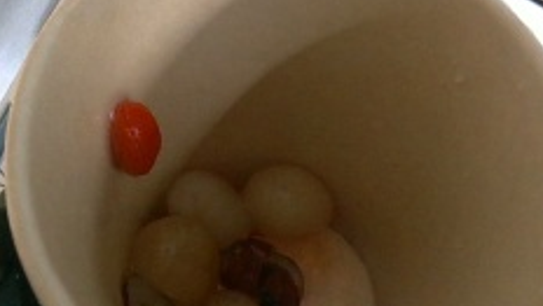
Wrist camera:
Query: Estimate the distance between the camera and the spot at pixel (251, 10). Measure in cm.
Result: Approximately 10.2 cm
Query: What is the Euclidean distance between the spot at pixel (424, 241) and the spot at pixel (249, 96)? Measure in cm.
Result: Approximately 5.3 cm
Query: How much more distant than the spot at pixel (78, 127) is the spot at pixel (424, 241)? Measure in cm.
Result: Approximately 2.8 cm
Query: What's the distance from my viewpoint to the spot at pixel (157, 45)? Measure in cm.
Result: Approximately 9.6 cm
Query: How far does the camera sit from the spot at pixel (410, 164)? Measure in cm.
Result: Approximately 11.4 cm
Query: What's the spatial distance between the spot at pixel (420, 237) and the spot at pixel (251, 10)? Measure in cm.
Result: Approximately 6.0 cm
